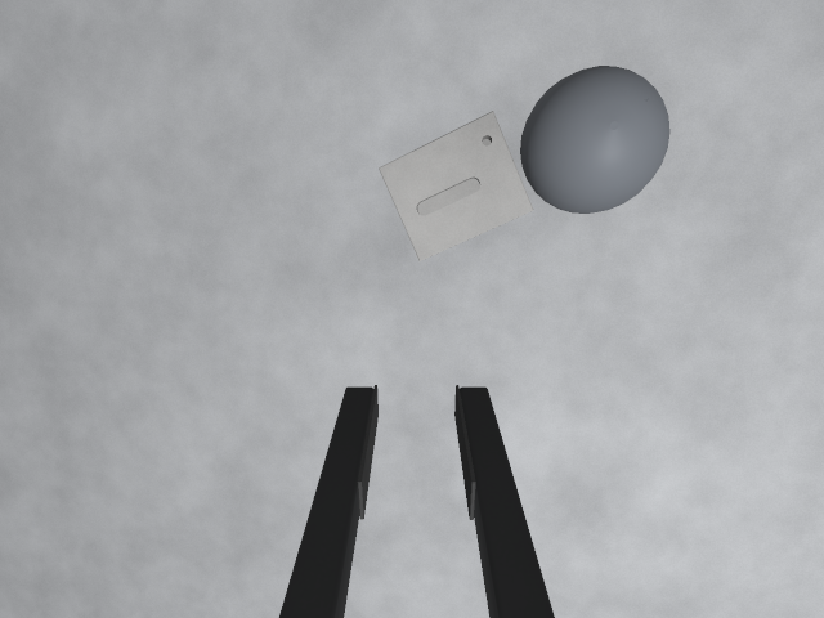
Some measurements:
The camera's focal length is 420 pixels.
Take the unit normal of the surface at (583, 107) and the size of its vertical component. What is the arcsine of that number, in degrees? Roughly 65°
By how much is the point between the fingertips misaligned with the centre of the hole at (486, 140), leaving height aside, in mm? Roughly 98 mm
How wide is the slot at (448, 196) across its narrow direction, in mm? Roughly 7 mm
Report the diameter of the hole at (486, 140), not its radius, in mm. Roughly 5 mm
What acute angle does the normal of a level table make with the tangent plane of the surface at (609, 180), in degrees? Roughly 51°
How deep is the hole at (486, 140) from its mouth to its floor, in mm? Roughly 7 mm
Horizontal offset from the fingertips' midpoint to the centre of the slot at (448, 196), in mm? Roughly 70 mm
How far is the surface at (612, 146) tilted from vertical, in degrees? Roughly 78°
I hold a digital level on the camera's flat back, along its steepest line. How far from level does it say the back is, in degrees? Roughly 11°
